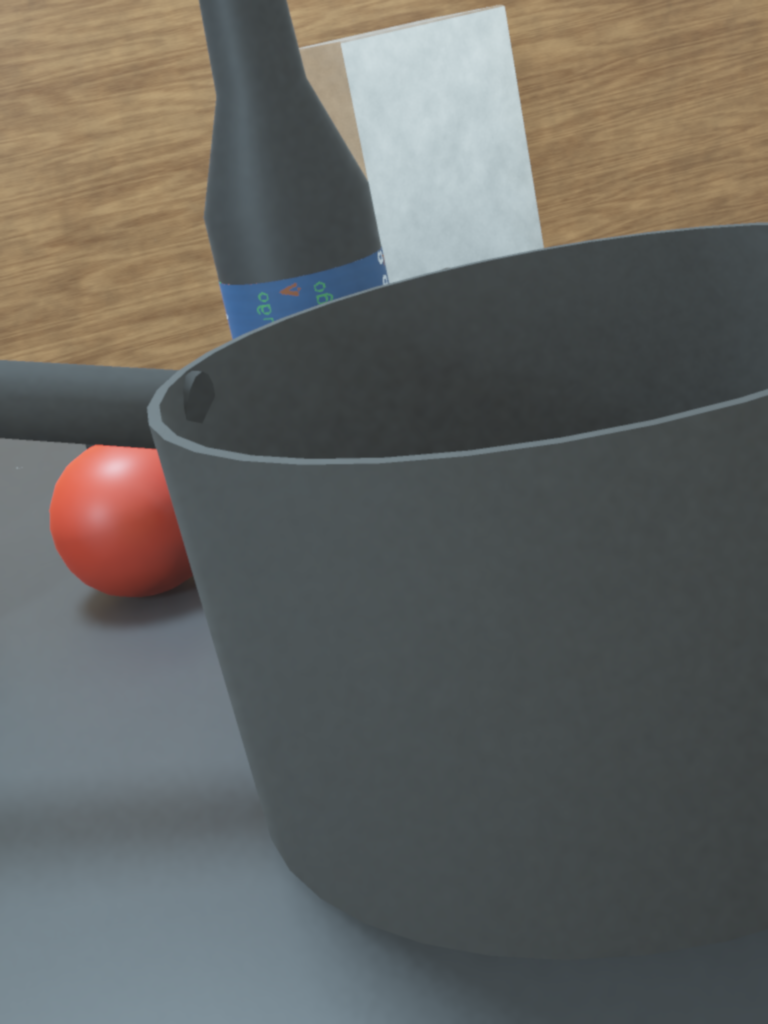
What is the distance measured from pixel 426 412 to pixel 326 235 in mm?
78

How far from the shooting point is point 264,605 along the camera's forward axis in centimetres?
30.5

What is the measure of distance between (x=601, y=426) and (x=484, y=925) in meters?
0.197

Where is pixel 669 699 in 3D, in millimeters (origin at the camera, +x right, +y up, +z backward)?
(55, -36, -277)

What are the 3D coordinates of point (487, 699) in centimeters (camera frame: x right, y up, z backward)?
(2.0, -3.7, -28.2)

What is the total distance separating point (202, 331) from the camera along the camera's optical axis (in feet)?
9.699

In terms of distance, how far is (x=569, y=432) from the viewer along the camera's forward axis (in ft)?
1.508

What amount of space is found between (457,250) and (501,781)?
2514 mm

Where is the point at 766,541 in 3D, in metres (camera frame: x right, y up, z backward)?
(0.072, -0.006, -0.269)

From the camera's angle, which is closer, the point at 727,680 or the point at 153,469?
the point at 727,680

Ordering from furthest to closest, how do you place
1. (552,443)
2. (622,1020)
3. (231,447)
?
(231,447) > (622,1020) > (552,443)

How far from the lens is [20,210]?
9.145 ft

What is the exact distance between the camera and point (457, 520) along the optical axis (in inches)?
10.54

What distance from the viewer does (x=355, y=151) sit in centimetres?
256.0

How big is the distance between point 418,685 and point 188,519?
0.071 metres

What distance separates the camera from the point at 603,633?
0.891 feet

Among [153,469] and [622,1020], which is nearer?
[622,1020]

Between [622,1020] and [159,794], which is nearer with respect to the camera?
[622,1020]

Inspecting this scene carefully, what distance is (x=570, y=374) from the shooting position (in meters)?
0.453

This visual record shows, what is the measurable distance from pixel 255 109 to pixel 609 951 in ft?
0.996

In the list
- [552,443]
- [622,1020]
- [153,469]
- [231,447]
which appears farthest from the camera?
[153,469]

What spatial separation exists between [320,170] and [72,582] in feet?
0.686

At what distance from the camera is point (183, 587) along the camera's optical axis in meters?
0.557
